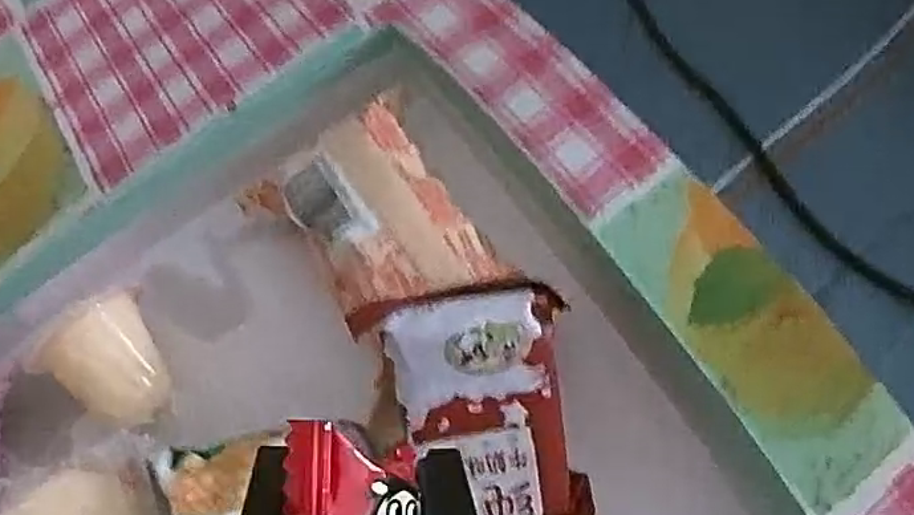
**Question:** Confirm or deny: the small cup at (101, 353) is wider than 0.018 meters.
**Answer:** yes

**Question:** distance from camera to the small red candy wrapper at (350, 510)?
**Answer:** 0.099 meters.

**Question:** What's the depth to the small cup at (101, 353)?
**Answer:** The small cup at (101, 353) sits about 0.241 meters away.

